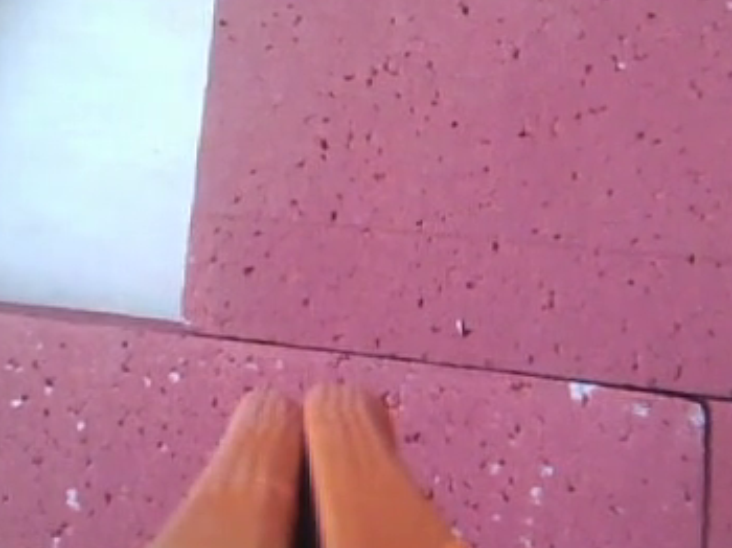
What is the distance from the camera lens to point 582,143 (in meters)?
0.218

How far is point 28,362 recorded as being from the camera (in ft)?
0.743

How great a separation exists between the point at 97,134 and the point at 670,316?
15.6 cm

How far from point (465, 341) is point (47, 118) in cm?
13.6

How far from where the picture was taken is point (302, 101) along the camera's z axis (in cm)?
22.3

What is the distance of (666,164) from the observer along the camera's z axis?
0.711ft

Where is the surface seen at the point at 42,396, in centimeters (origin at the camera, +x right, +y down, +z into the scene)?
(-7.1, 2.7, 22.6)

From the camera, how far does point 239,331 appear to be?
0.223 meters

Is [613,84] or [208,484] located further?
[613,84]

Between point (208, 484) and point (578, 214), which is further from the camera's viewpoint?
point (578, 214)

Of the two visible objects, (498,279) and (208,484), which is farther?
(498,279)

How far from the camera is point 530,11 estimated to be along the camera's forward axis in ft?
0.720

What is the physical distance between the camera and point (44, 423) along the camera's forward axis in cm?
22.6

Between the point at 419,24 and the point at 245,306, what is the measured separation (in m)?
0.072

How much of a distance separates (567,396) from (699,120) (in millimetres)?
63

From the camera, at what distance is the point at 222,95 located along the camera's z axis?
0.225m

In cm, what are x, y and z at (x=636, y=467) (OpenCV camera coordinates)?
(5.4, 3.8, 21.5)

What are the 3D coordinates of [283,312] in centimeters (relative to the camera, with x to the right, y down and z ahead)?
(-1.8, 0.8, 22.3)

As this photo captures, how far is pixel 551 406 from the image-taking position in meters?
0.216

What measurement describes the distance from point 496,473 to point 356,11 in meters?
0.102

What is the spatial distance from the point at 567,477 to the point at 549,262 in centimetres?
4.4
